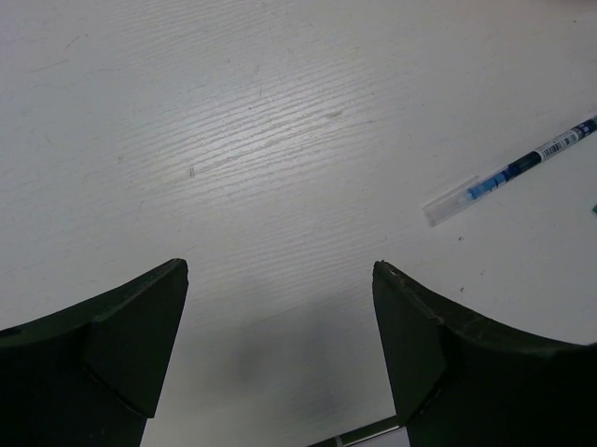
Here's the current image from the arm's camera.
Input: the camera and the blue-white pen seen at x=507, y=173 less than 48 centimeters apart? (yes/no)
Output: Yes
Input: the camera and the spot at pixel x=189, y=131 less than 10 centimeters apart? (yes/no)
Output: No
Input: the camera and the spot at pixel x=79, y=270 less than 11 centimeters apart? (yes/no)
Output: No
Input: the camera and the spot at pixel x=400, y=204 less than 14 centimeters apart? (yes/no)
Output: No
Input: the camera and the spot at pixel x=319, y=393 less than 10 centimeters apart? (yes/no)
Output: No
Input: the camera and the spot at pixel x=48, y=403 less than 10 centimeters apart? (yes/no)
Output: Yes
